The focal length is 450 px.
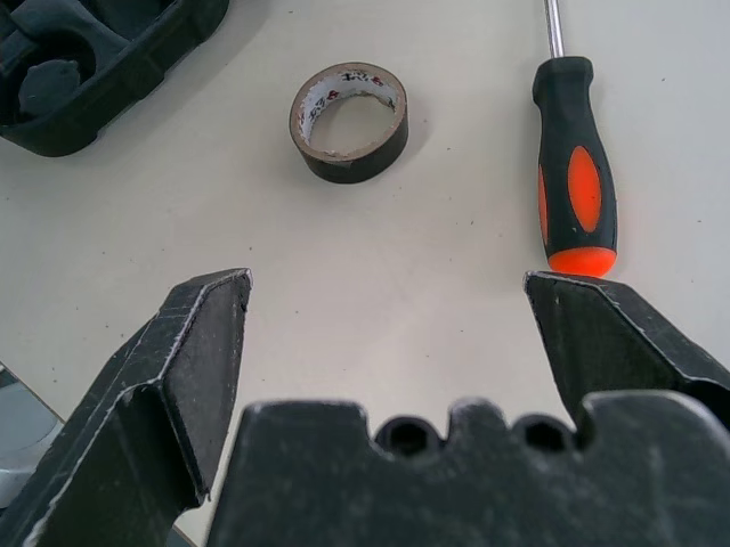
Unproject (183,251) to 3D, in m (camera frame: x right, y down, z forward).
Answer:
(-0.083, -0.008, 0.208)

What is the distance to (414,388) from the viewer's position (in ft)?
0.57

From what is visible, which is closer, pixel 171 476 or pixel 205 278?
pixel 171 476

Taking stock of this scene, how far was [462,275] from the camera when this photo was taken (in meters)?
0.19

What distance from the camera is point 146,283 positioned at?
0.21 meters

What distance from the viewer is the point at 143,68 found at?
222 mm

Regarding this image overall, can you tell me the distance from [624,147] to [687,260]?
5.3cm

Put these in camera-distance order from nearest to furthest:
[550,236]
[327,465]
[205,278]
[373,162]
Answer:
[327,465] < [205,278] < [550,236] < [373,162]

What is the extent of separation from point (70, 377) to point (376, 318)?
13.9 cm

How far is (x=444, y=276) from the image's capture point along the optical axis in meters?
0.19

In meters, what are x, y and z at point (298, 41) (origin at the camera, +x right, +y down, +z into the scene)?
(-0.033, -0.120, 0.237)

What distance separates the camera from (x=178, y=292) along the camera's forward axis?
0.249ft

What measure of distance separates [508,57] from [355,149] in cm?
8.5

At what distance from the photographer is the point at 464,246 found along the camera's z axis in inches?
7.48

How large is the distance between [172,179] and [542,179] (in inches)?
6.68

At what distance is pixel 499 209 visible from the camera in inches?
7.59

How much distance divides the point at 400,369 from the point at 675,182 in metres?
0.14

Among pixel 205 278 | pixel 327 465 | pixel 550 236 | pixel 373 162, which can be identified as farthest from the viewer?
pixel 373 162

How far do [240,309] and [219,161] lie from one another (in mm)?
144

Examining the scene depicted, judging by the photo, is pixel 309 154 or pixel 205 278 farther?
pixel 309 154

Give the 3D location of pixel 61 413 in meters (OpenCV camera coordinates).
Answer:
(-0.131, 0.063, 0.194)

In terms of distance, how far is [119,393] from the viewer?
0.06 metres

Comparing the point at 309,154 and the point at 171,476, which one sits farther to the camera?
the point at 309,154
